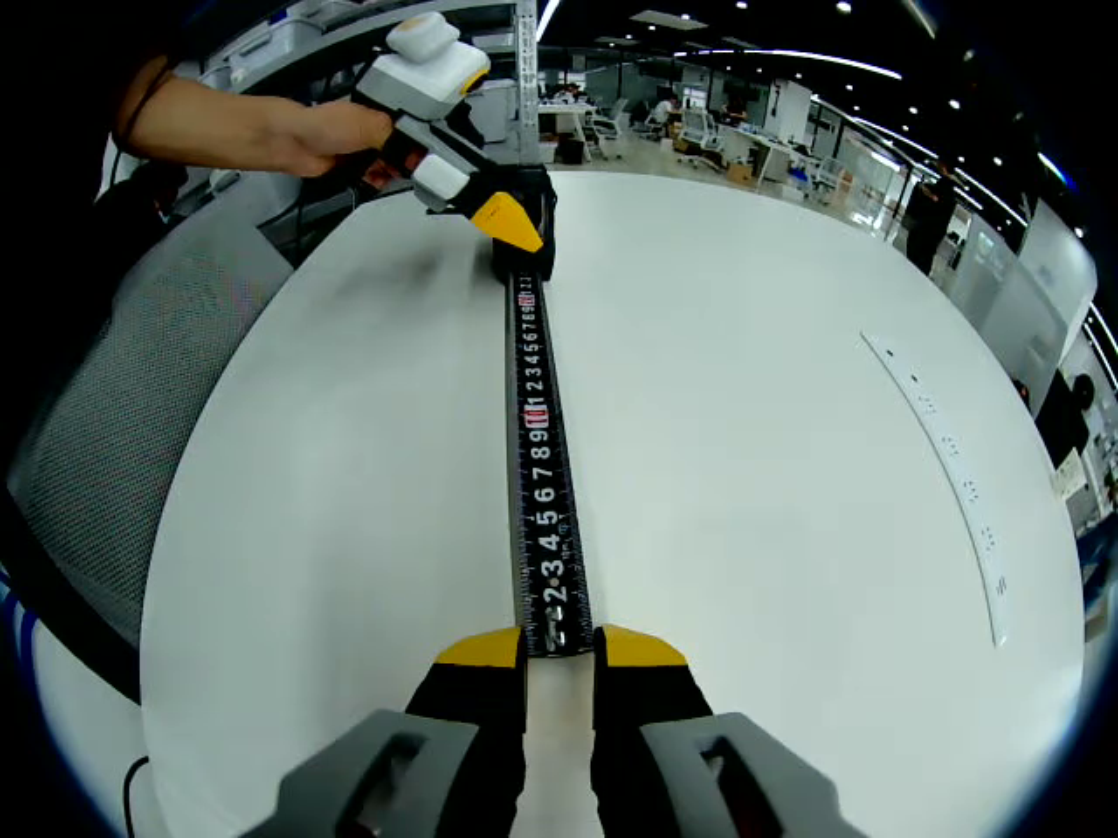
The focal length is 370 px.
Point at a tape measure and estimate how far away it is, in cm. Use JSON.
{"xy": [552, 594], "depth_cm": 11.5}
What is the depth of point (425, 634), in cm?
12.6
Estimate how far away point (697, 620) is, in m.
0.130
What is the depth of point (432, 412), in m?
0.187
